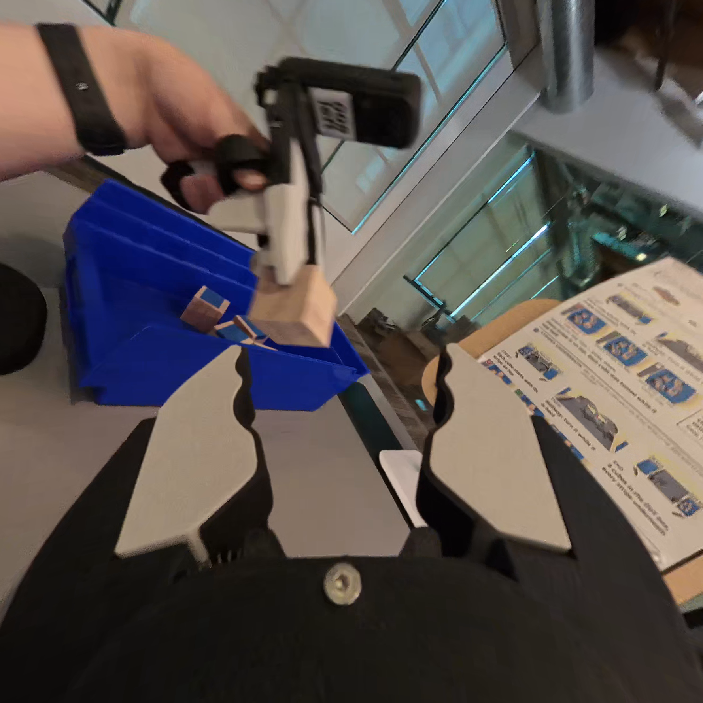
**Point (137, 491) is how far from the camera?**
About 0.067 m.

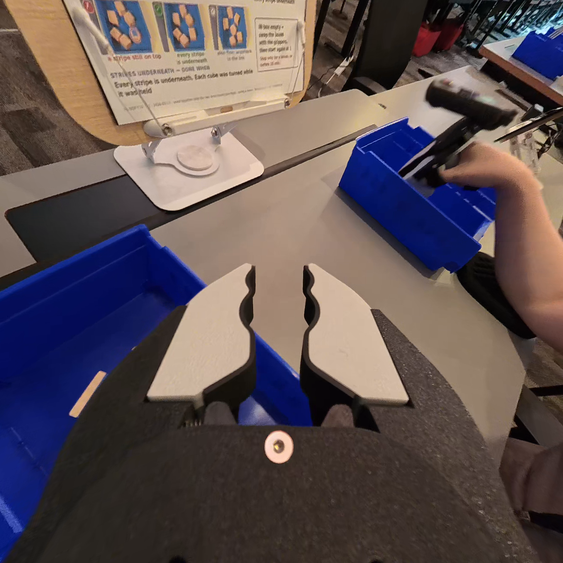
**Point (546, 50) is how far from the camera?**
About 1.288 m.

